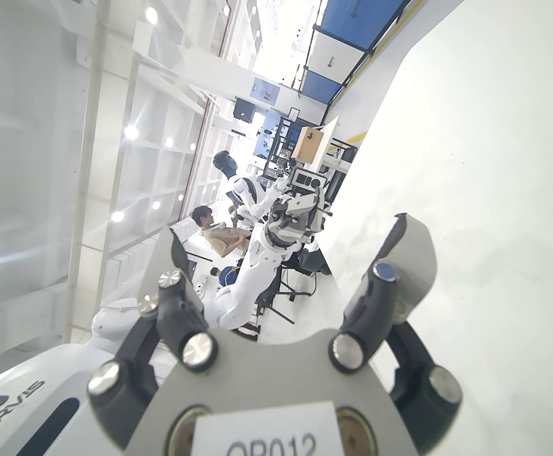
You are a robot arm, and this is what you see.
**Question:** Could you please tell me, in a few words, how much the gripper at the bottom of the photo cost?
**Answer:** Sorry, the photo can't show that.

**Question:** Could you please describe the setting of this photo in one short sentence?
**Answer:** It is a bright indoor workspace with white robots and ceiling lights.

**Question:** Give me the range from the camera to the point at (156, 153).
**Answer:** 4.07 m

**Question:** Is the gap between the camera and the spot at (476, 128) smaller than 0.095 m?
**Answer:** no

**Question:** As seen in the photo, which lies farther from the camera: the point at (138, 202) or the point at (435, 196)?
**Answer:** the point at (138, 202)

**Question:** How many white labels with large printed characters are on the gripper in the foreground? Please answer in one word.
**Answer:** One

